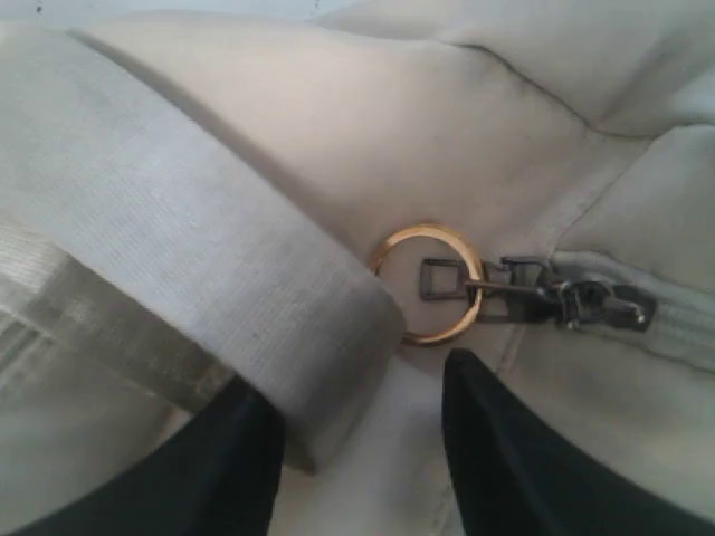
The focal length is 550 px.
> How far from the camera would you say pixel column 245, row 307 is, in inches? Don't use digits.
Four inches
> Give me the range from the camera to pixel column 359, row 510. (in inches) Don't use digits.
Five inches
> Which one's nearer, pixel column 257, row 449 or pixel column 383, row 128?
Pixel column 257, row 449
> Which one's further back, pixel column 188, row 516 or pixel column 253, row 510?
Pixel column 253, row 510
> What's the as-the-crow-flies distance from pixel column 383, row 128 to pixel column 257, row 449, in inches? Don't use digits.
Four inches
